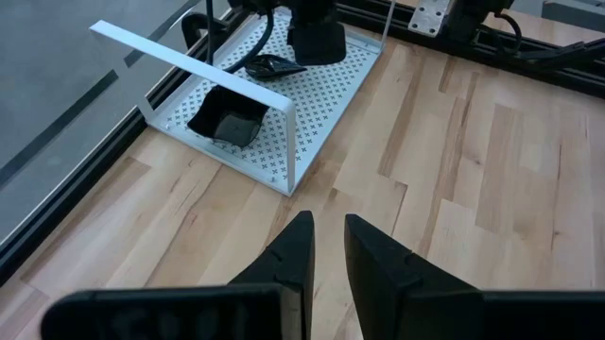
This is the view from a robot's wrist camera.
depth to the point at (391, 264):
7cm.
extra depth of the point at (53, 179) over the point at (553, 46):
84cm.
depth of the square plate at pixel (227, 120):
42cm.
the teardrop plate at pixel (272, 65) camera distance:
47cm.
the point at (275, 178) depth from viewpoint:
39cm.
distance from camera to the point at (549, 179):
40cm.
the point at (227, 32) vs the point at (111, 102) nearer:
The point at (227, 32).
